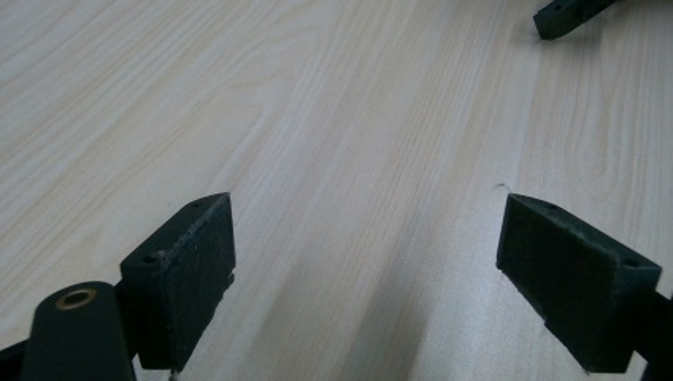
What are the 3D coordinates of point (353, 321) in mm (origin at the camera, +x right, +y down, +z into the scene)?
(6, 48, 127)

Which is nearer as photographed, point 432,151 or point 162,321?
point 162,321

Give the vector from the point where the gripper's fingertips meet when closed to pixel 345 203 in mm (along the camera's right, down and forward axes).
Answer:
(-6, -2, 35)

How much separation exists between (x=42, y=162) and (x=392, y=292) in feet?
0.530

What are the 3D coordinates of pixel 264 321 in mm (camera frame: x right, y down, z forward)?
(-26, 48, 125)

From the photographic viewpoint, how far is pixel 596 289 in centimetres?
6.7

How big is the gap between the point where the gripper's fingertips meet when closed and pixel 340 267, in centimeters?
3.3

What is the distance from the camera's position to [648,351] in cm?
6.2

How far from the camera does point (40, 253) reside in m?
0.132

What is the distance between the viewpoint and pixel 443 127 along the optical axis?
17.1cm

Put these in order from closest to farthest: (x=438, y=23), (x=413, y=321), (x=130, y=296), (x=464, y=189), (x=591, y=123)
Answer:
(x=130, y=296) → (x=413, y=321) → (x=464, y=189) → (x=591, y=123) → (x=438, y=23)

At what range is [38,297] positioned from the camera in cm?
12.5

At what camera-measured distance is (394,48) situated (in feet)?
0.648

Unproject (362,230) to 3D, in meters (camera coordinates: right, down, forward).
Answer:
(0.011, 0.017, 0.143)

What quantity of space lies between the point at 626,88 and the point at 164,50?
0.258 m

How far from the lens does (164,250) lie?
67mm

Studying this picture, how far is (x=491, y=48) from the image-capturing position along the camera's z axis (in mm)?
202

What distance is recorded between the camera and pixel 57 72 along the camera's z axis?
17.7 centimetres

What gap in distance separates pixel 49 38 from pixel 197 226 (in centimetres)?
19.1

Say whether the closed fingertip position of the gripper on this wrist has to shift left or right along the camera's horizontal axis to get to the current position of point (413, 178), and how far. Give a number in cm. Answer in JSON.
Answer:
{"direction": "right", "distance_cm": 2.5}

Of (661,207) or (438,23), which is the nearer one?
(661,207)

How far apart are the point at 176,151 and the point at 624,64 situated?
252 millimetres

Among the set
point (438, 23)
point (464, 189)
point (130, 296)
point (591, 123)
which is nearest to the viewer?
point (130, 296)

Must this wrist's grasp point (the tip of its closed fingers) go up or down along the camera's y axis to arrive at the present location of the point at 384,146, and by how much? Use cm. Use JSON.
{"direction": "up", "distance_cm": 2.8}

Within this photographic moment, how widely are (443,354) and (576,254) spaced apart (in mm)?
70

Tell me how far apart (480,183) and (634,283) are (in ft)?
0.319

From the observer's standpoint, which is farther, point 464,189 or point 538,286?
point 464,189
